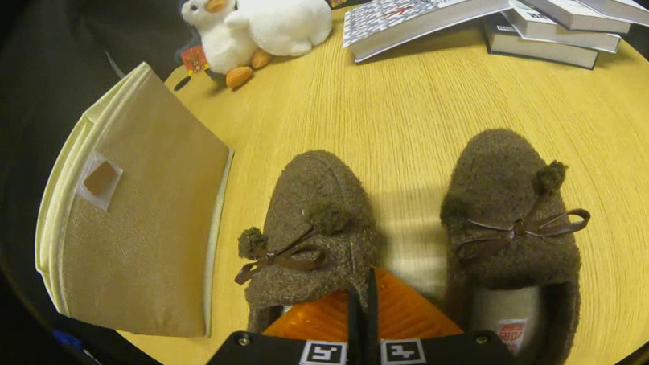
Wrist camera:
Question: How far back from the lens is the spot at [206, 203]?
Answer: 27.6cm or so.

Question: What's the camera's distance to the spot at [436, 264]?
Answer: Depth: 18.6cm.

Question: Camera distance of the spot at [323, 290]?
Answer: About 11.5cm.

